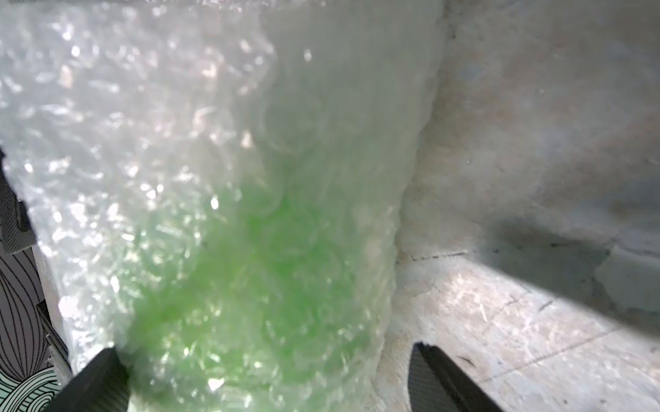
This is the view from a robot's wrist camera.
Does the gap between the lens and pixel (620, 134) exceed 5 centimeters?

yes

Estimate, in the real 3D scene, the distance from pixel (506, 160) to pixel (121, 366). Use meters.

0.111 meters

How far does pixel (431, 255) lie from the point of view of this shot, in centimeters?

12.6 centimeters

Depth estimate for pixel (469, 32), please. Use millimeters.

98 millimeters

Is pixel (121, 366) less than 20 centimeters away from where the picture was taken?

yes

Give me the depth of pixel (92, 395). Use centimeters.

7.9 centimeters

